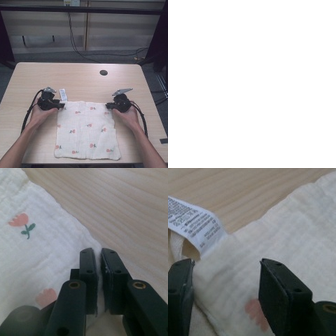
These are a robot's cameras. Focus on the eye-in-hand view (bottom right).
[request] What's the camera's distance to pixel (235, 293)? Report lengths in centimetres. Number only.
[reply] 10.0
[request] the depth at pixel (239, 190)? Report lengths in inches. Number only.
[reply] 6.4
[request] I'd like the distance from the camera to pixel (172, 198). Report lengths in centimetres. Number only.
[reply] 13.4
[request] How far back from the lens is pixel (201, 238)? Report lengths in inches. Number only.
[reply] 4.0
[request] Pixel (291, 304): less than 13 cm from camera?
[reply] Yep
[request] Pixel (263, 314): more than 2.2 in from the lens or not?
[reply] Yep
